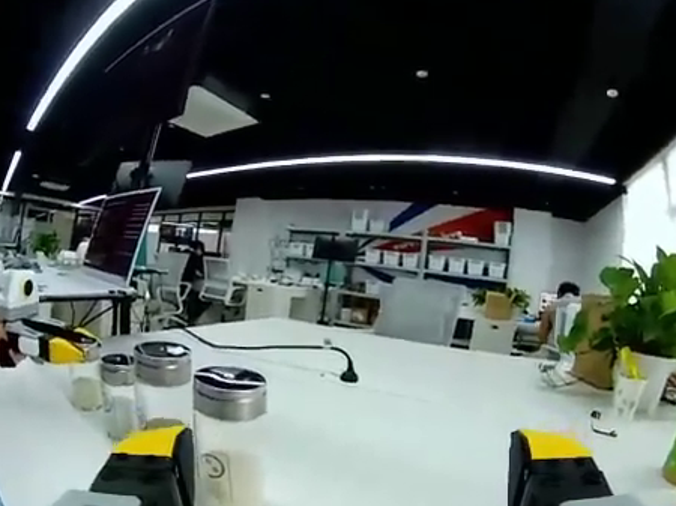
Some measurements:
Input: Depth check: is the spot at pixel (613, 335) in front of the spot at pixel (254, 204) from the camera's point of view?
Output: yes
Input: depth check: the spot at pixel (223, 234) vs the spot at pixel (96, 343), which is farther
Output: the spot at pixel (223, 234)
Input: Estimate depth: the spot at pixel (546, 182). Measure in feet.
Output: 13.6 feet
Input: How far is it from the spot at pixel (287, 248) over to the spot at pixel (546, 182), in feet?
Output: 14.7 feet
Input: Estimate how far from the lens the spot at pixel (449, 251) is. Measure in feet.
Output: 16.2 feet
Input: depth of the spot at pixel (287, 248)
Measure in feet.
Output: 18.0 feet
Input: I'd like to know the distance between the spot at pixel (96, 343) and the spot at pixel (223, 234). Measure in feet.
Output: 17.8 feet
